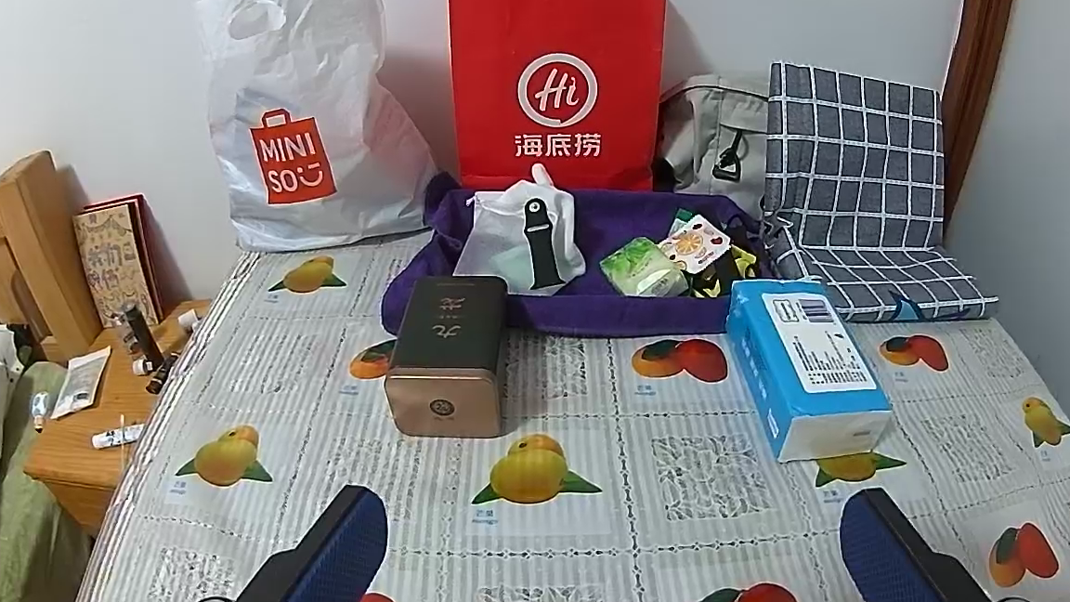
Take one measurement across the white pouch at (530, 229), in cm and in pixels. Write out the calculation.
Physical size: about 10.6 cm
Edges: (472, 214), (575, 241)
Apparent size = sqrt((575 - 472)^2 + (241 - 214)^2) = 106 px
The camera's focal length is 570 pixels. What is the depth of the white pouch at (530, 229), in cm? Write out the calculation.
Depth = focal length * physical size / apparent size = 570 * 10.6 / 106 = 57.0 cm
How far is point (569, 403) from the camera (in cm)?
45.0
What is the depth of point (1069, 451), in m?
0.424
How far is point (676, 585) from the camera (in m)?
0.335
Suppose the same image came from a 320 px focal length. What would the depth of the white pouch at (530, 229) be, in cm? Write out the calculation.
Depth = focal length * physical size / apparent size = 320 * 10.6 / 106 = 32.0 cm
